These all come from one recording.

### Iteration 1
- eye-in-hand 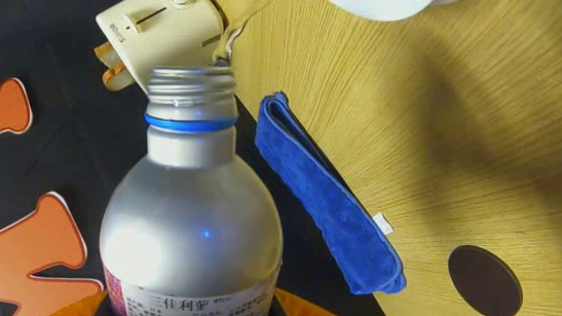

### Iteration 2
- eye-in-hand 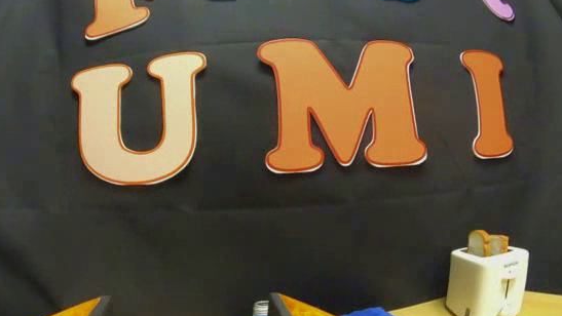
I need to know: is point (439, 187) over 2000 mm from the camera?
No
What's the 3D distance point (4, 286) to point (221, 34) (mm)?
About 847 mm
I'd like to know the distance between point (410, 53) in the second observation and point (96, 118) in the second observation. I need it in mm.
About 737 mm
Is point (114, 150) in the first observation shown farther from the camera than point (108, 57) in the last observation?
No
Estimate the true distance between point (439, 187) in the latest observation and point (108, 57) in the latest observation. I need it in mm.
About 832 mm
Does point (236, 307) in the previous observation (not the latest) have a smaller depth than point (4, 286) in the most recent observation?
Yes
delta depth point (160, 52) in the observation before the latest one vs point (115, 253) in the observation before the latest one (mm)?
About 296 mm
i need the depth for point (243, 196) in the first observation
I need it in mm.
About 96 mm
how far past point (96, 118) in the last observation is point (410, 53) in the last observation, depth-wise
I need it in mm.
About 101 mm
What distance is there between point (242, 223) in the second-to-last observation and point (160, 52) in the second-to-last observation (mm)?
About 365 mm
